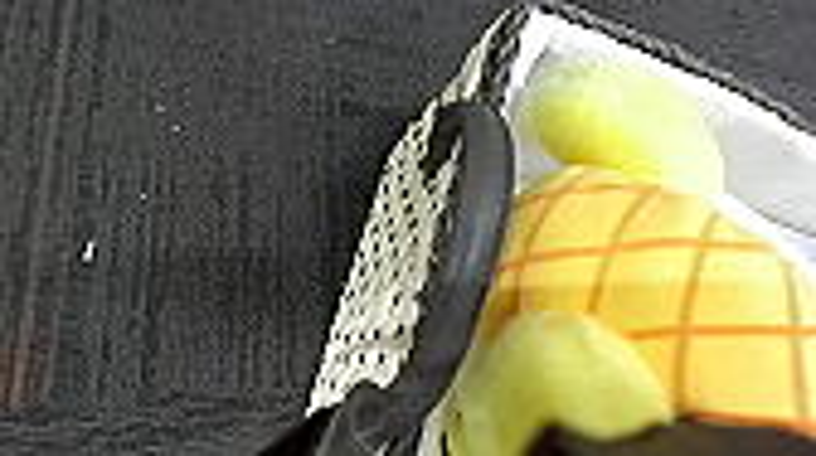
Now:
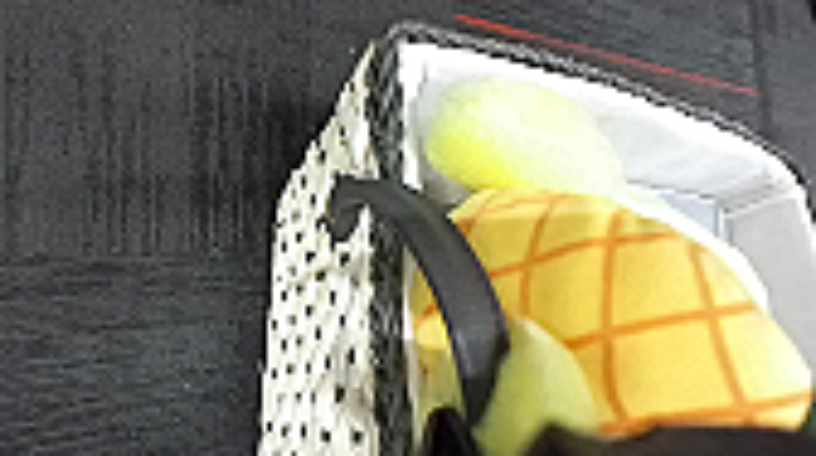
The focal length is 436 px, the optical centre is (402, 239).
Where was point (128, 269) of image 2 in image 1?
[260, 404]
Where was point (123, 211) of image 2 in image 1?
[257, 336]
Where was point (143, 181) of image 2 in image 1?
[275, 304]
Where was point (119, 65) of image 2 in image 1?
[254, 185]
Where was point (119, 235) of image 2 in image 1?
[251, 366]
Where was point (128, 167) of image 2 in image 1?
[262, 289]
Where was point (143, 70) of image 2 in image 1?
[276, 188]
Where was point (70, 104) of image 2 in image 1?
[209, 228]
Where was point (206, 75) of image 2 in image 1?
[335, 187]
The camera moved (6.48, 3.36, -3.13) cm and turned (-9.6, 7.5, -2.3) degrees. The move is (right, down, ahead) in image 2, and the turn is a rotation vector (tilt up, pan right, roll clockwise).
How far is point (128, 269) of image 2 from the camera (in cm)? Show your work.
Same point in image 1: (260, 404)
Lens distortion: small
With the camera's turn undone = (260, 404) rotated by (9.6, -7.5, 2.3) degrees = (197, 324)
Disparity in x = 197 - 128 = 69 px
Pixels from centre = 197 - 402 = -205 px
Depth = (focal length × move right - pixels from centre × move ahead) / disparity = (436 × 6.48 - (-205) × (-3.13)) / 69 = (2825.28 - 641.65) / 69 = 2183.63 / 69 = 31.6 cm
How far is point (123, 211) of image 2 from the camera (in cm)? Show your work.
Same point in image 1: (257, 336)
Lens distortion: small
With the camera's turn undone = (257, 336) rotated by (9.6, -7.5, 2.3) degrees = (192, 257)
Disparity in x = 192 - 123 = 69 px
Pixels from centre = 192 - 402 = -210 px
Depth = (focal length × move right - pixels from centre × move ahead) / disparity = (436 × 6.48 - (-210) × (-3.13)) / 69 = (2825.28 - 657.3) / 69 = 2167.98 / 69 = 31.4 cm
